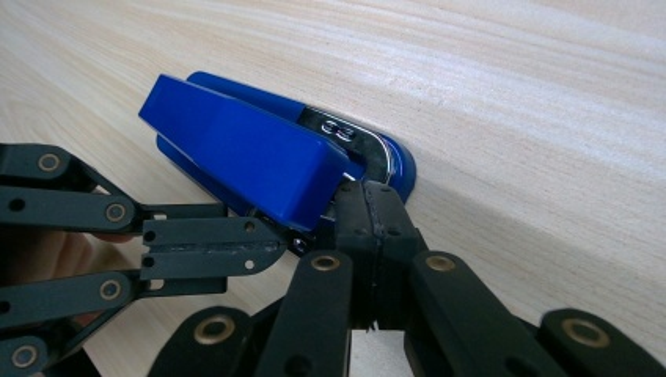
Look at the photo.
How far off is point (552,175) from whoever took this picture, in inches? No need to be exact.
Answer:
The camera is 4 inches from point (552,175).
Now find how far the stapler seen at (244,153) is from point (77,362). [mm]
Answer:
Close to 188 millimeters.
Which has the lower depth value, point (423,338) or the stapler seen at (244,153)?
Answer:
Point (423,338) is in front.
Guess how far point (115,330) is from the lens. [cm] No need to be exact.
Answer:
It's about 18 centimeters away.
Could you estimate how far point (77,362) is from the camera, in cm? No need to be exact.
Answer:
I'd say 19 centimeters.
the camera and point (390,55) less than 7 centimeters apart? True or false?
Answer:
false
